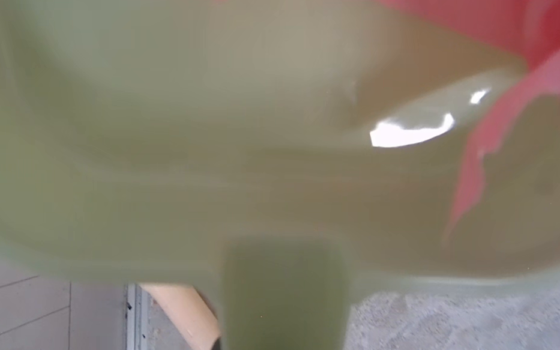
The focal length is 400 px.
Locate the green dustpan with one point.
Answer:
(81, 21)

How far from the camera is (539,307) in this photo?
0.36 m

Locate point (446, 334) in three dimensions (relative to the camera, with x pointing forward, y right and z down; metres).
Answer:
(0.377, 0.146, 0.128)

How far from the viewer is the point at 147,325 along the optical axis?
18.26 inches

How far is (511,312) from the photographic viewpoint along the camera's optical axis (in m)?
0.36

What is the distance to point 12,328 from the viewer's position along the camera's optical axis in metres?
0.36

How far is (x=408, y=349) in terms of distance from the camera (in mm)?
386

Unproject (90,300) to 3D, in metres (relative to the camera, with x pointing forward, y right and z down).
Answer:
(0.439, -0.203, 0.122)

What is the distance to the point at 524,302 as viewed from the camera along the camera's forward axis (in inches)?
14.24

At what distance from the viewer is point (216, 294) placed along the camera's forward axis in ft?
0.26

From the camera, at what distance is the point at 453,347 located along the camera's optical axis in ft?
1.24
